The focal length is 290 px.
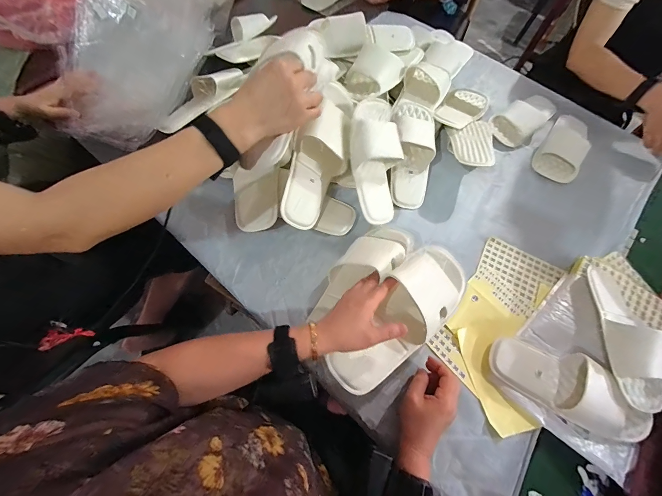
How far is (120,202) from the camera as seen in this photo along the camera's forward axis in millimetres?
329

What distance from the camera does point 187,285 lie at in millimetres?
904

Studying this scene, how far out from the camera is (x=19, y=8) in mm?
670

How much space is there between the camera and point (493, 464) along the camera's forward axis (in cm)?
44.6

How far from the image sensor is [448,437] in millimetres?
458

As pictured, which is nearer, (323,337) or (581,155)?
(323,337)

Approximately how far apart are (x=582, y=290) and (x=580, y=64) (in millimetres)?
597

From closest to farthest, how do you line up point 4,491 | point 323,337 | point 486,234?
point 4,491, point 323,337, point 486,234

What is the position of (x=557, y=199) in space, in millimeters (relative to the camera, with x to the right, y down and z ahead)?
(510, -108, 671)

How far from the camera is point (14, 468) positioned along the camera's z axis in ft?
0.61

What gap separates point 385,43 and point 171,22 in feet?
1.77

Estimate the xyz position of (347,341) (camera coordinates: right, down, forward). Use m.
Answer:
(0.022, 0.125, 0.393)

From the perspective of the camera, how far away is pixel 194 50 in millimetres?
746

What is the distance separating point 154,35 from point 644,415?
1240 mm

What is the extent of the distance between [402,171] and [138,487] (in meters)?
0.61

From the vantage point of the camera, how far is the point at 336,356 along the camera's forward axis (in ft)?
1.41

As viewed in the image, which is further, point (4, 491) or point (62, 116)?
point (62, 116)

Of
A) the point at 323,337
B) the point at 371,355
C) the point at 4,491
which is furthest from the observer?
the point at 371,355

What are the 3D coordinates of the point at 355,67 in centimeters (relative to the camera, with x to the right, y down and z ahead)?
(5.5, -41.8, 67.8)

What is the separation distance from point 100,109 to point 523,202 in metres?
0.98

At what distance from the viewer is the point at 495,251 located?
0.60m

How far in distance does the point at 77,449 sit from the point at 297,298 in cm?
34.6

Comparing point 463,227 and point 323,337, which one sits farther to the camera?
point 463,227
